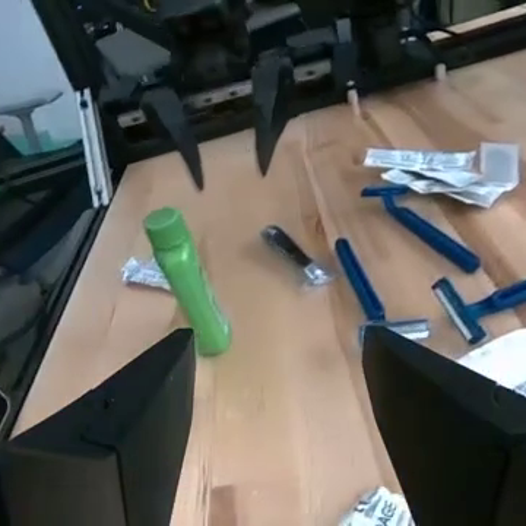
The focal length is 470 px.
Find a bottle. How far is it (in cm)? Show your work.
Position in the image: (186, 282)
Edges: (171, 288), (205, 274)
Span in pixels = √((205 - 171)² + (288 - 274)²) = 37 px
Physical span ≈ 2.1 cm
Distance from the camera = focal length × physical span / span in pixels = 470 × 2.1 / 37 = 26.7 cm
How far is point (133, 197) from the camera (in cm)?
55.0
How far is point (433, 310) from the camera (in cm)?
28.3
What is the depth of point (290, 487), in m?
0.221
